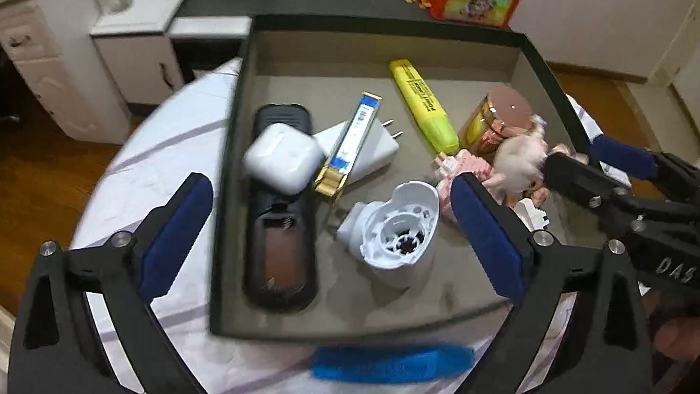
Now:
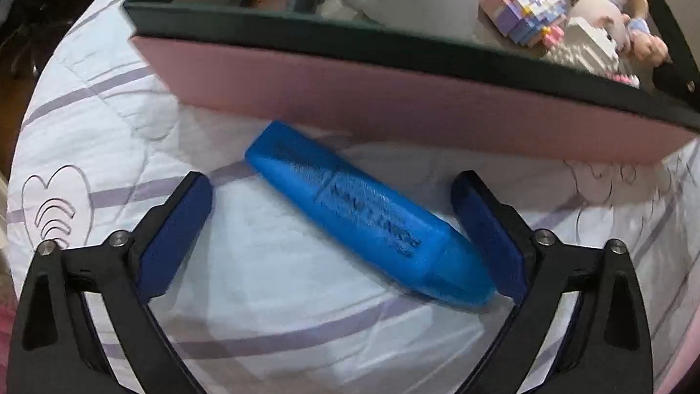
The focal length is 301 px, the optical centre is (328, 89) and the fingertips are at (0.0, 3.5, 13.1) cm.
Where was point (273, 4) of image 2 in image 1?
[280, 256]
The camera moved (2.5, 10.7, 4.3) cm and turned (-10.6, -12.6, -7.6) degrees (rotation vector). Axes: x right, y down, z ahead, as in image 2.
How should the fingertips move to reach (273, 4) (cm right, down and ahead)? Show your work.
Match in image 1: (280, 256)
Lens distortion: too large to triangulate
Depth by eye: about 14.0 cm
Right of the camera: about -2.7 cm
Down from the camera: about -4.1 cm
From the fingertips = (right, down, depth) - fingertips = (-2.7, -4.1, 14.0) - (0.0, 3.5, 13.1) = (-2.7, -7.6, 0.9) cm
Between the fingers? no
